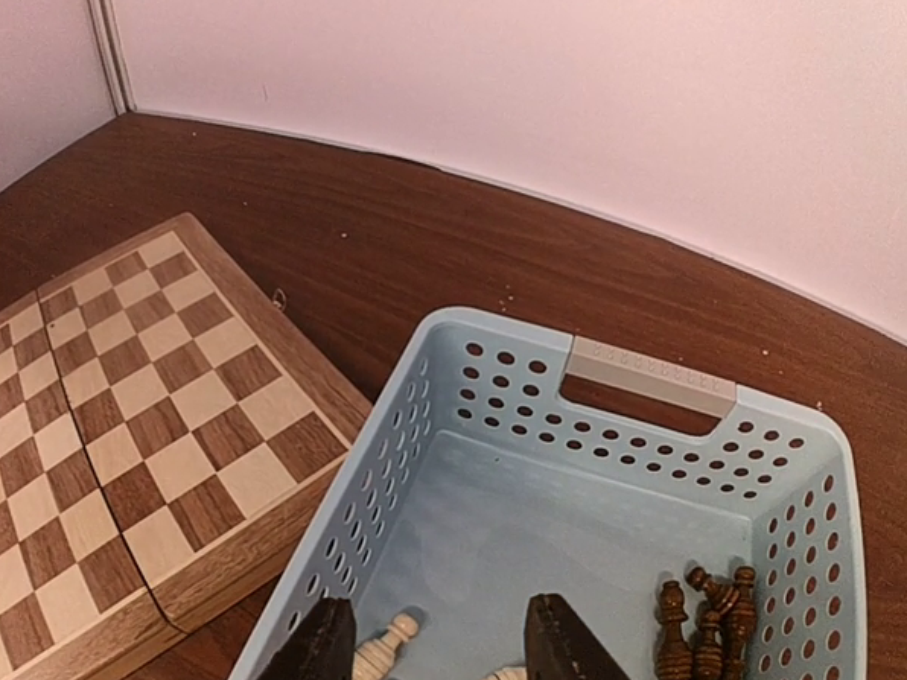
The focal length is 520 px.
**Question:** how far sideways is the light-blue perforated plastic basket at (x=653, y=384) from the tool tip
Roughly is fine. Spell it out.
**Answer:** Right: nine centimetres

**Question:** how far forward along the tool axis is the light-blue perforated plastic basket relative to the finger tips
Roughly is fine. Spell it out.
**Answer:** Twelve centimetres

